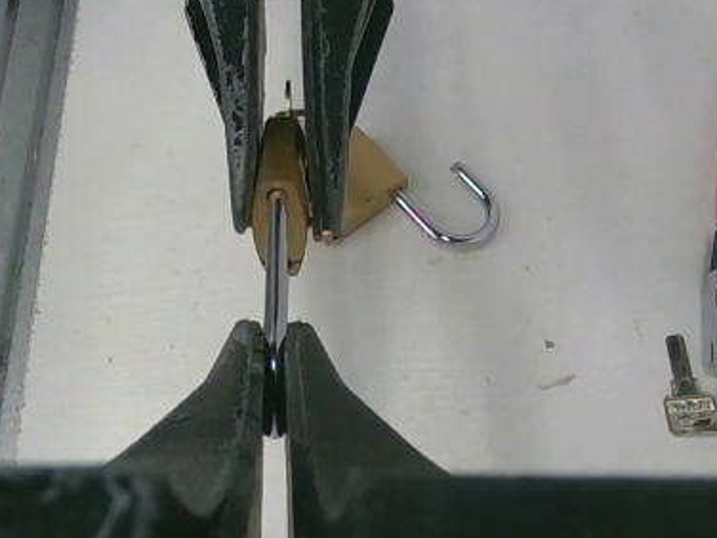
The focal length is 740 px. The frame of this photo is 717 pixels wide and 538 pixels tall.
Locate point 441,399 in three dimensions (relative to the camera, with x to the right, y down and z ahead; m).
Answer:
(0.033, 0.053, 0.310)

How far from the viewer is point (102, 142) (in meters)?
0.380

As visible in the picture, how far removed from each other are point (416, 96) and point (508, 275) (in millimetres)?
106

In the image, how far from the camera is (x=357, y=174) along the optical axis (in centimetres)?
34.0

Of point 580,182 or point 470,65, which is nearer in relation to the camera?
point 580,182

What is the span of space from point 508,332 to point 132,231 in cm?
18.2

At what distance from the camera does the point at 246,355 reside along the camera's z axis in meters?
0.120

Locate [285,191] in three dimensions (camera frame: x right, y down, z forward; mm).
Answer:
(-17, -18, 168)

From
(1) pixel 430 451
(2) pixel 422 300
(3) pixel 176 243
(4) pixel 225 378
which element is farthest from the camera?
(3) pixel 176 243

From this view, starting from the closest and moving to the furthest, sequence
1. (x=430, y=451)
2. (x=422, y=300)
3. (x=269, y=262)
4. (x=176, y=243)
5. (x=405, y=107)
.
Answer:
(x=269, y=262), (x=430, y=451), (x=422, y=300), (x=176, y=243), (x=405, y=107)

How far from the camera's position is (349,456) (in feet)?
0.271

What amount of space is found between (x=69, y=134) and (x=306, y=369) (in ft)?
1.048

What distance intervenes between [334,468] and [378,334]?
0.806 ft

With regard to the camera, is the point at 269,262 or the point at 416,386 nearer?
the point at 269,262

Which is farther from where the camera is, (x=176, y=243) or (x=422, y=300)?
(x=176, y=243)

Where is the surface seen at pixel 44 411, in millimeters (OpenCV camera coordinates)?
(-140, 64, 320)

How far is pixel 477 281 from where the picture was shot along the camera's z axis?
33.1 centimetres

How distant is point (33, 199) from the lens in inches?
14.66

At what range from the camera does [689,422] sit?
296mm

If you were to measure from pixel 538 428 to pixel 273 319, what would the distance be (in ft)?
0.618

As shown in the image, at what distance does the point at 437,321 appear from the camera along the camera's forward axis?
32.5cm

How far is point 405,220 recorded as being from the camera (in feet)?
1.138

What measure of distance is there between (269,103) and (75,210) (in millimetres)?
112
